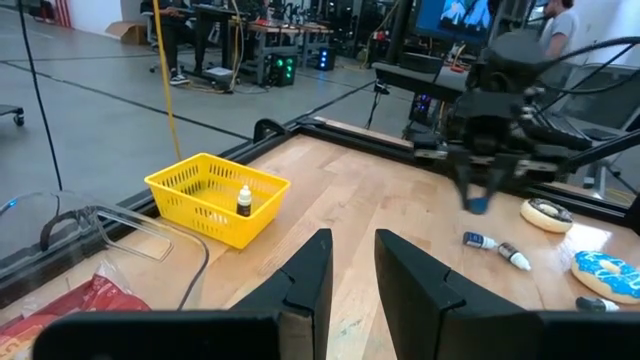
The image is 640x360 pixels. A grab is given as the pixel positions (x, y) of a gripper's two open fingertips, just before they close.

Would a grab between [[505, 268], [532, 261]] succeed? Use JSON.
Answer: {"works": true}

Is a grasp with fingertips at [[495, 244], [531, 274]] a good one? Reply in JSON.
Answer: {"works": false, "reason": "blocked"}

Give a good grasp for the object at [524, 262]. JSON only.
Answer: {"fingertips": [[499, 263], [525, 254]]}

